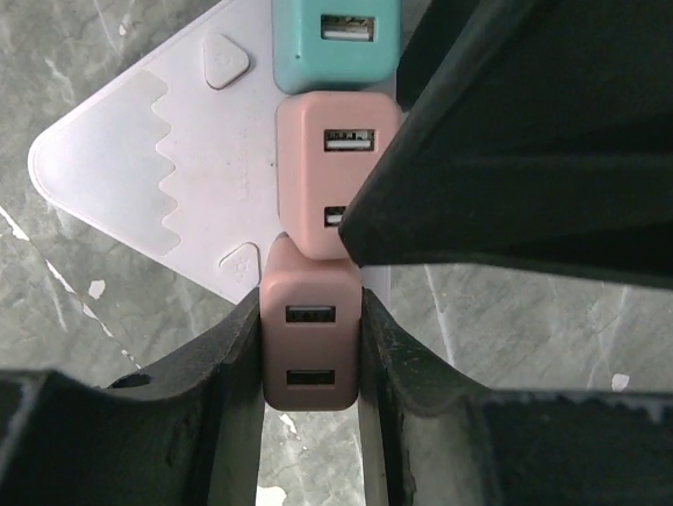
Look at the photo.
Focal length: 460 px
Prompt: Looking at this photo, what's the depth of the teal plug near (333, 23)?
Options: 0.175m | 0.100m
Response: 0.100m

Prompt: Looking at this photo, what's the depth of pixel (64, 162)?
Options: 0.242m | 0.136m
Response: 0.136m

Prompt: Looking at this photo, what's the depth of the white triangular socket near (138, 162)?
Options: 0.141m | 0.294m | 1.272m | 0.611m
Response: 0.141m

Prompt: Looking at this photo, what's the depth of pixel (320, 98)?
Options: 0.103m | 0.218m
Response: 0.103m

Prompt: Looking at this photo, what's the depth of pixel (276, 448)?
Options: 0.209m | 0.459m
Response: 0.209m

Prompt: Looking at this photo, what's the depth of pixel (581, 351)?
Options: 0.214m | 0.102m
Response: 0.214m

